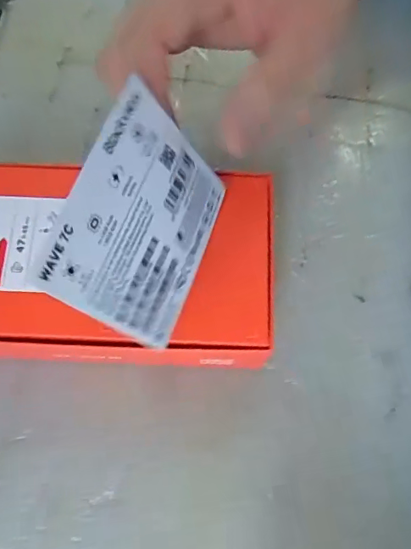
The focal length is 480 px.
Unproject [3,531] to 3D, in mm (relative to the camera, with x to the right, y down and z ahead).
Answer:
(-103, 132, 238)

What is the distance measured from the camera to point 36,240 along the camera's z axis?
22.7 centimetres

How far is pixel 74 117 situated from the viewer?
1.066 feet

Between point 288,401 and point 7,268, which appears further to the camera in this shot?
point 288,401

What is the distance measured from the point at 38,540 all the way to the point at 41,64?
0.30 metres

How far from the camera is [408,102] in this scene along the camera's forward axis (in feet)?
1.08

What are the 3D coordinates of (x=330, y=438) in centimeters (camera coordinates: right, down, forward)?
(6.6, 8.7, 25.1)

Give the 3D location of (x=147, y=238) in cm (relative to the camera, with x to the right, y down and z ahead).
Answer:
(-2.2, -1.3, 17.9)

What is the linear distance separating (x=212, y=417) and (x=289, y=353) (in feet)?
0.18

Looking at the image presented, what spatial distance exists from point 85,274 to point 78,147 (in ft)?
0.64

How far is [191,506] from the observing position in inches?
9.53

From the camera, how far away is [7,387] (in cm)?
26.1

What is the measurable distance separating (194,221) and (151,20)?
0.07m

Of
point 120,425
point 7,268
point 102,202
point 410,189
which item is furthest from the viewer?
point 410,189

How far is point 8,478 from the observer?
0.25 metres

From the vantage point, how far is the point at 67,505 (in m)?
0.24

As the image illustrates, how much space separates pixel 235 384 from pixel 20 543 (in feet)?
0.45

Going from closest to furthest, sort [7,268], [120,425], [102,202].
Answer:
[102,202] → [7,268] → [120,425]

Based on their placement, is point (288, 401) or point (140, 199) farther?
point (288, 401)

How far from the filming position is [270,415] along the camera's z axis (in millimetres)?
256

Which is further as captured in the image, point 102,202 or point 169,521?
point 169,521

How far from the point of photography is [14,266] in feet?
0.73

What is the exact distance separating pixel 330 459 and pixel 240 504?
53 mm
